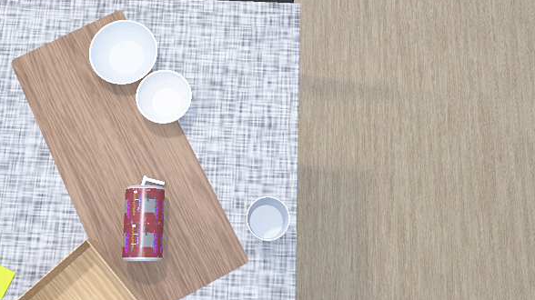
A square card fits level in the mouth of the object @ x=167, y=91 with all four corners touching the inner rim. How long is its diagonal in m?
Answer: ~0.09 m
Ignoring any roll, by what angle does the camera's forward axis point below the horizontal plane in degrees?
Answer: ~79°
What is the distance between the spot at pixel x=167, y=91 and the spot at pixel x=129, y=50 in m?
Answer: ~0.11 m
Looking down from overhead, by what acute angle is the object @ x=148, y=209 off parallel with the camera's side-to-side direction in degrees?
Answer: ~89°
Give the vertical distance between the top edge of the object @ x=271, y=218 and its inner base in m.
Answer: ~0.08 m
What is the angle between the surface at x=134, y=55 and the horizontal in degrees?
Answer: ~0°
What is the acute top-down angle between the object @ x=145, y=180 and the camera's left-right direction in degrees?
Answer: ~13°
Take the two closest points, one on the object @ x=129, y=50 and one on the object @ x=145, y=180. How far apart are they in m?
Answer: ~0.17 m
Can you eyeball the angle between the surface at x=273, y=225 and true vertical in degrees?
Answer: ~90°
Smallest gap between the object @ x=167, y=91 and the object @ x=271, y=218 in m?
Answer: ~0.20 m
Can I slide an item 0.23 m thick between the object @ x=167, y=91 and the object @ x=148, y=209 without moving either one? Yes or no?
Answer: no
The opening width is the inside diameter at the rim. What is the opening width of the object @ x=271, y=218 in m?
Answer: ~0.07 m
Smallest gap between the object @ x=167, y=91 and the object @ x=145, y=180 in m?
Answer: ~0.10 m
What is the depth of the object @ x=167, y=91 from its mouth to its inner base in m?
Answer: ~0.04 m
